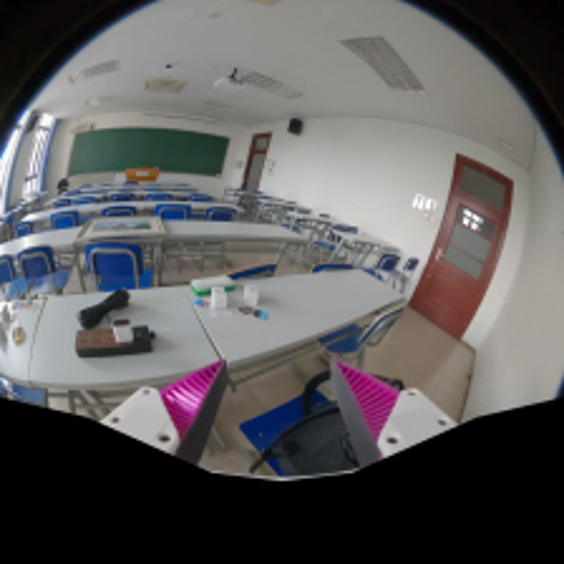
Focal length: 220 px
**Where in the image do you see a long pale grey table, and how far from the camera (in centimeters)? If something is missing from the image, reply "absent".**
<278, 315>, 76 cm

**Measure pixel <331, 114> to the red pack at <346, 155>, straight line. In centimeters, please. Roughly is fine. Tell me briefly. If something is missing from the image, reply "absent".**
absent

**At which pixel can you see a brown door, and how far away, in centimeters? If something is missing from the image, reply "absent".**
<255, 164>, 626 cm

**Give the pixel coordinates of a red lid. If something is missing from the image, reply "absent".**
absent

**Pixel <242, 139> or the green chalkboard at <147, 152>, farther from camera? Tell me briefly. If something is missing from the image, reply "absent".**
Pixel <242, 139> sits farther back.

